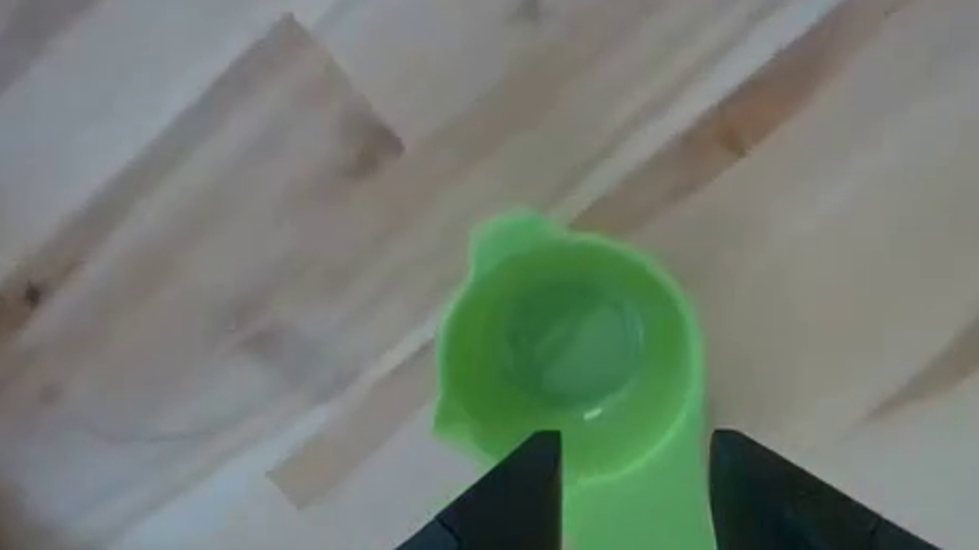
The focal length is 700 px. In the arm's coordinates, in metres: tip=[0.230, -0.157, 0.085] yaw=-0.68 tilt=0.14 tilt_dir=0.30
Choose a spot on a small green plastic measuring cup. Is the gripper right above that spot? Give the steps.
Small green plastic measuring cup: at (569, 334)
Going straight down, the gripper lands at: (595, 343)
Offset right in the picture ≈ -0.007 m
Offset up in the picture ≈ 0.002 m
Picture right, in the arm's axes = (cos(yaw), sin(yaw)) = (cos(-0.68), sin(-0.68)) = (0.778, -0.629)
Picture up, in the arm's axes = (-sin(yaw), cos(yaw)) = (0.629, 0.778)
Move = offset right × picture right + offset up × picture up = -0.007 × (0.778, -0.629) + 0.002 × (0.629, 0.778) = (-0.004, 0.006) m
New position = tip + move = (0.230, -0.157) + (-0.004, 0.006) = (0.226, -0.151) m
Length of the move = √((-0.004)² + 0.006²) = 0.007 m
Lined up (within 0.02 m)? 0.007 < 0.02, so yes
